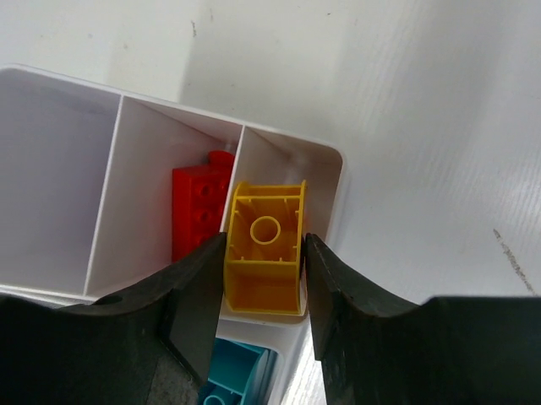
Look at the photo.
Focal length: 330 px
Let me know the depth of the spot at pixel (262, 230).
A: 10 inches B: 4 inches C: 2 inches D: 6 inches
D
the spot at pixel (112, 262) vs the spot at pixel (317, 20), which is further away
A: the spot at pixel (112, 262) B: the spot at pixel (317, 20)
B
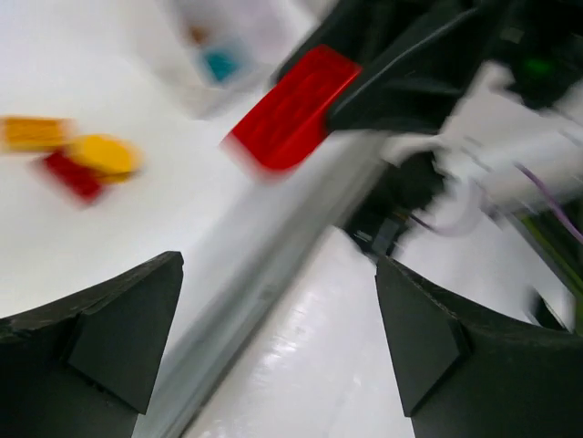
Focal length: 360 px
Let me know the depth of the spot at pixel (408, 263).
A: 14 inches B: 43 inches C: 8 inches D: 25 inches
D
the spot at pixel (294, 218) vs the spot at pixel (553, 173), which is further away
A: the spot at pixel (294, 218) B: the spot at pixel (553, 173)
B
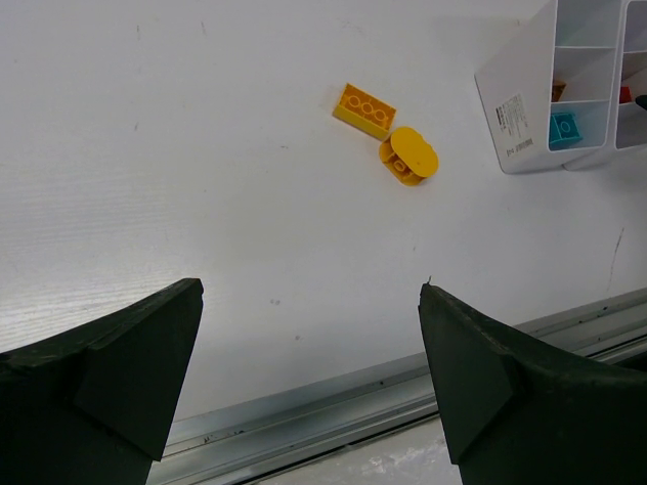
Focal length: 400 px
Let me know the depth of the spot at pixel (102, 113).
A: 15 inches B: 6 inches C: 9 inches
A
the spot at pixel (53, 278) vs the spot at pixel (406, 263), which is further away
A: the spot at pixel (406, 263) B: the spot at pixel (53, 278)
A
